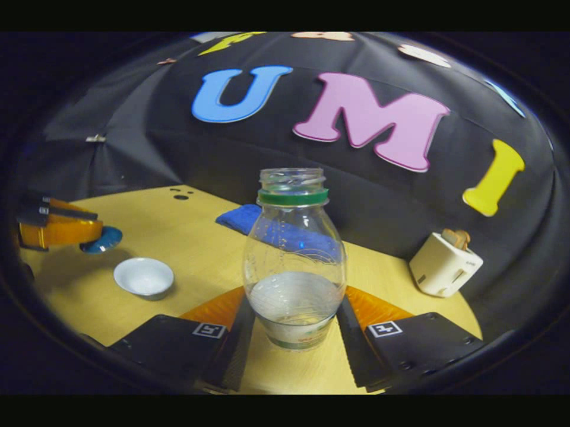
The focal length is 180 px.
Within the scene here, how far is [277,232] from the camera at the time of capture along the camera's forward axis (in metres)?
0.090

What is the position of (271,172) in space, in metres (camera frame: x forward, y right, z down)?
(0.090, -0.007, -0.024)

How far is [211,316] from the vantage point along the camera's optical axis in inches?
3.26

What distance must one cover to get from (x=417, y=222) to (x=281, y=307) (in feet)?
1.751

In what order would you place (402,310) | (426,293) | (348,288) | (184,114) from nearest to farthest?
1. (402,310)
2. (348,288)
3. (426,293)
4. (184,114)

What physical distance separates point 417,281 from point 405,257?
147mm

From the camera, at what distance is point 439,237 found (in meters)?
0.375

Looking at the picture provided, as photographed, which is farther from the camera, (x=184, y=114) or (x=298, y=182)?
(x=184, y=114)

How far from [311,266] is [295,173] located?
0.177ft

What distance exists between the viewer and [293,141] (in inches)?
18.38

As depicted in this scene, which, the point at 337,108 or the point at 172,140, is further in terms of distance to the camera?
the point at 172,140

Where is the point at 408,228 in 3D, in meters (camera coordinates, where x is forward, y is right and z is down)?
(0.455, 0.380, 0.044)

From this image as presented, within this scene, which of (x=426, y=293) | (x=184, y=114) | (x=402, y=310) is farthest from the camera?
(x=184, y=114)

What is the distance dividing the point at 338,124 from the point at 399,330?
48.9 cm

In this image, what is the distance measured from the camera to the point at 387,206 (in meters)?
0.456

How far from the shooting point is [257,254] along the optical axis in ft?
0.307

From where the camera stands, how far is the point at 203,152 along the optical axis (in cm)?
56.5

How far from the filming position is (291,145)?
473mm

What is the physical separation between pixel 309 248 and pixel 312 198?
29 mm

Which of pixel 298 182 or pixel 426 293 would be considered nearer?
pixel 298 182

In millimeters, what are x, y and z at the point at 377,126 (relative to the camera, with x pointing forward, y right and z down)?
(364, 234, -266)

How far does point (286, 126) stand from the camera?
451 mm

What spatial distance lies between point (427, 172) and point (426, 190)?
0.192ft
